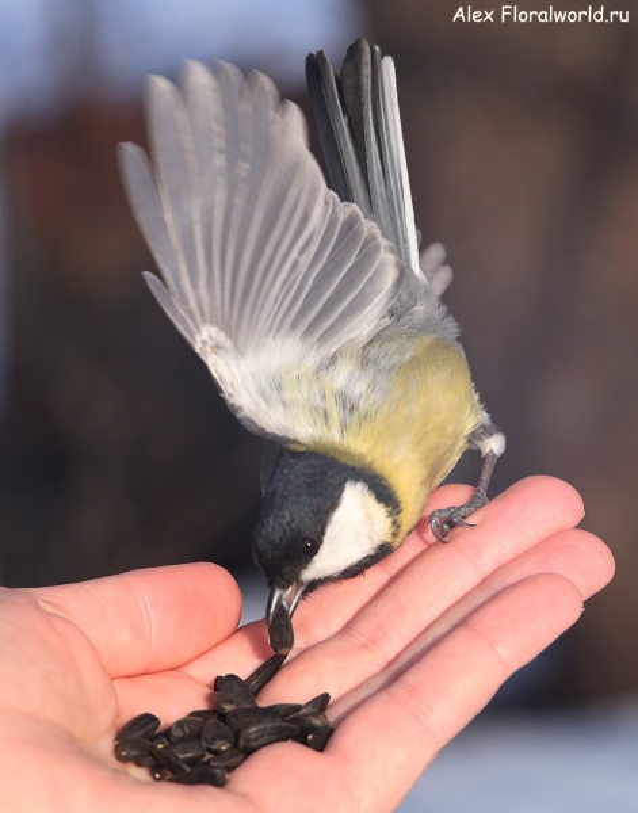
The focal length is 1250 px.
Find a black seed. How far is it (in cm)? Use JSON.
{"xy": [266, 735], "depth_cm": 22.6}
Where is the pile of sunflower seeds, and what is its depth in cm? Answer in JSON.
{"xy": [221, 731], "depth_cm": 22.8}
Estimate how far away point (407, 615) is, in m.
0.26
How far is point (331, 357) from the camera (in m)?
0.27
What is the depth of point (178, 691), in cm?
24.6
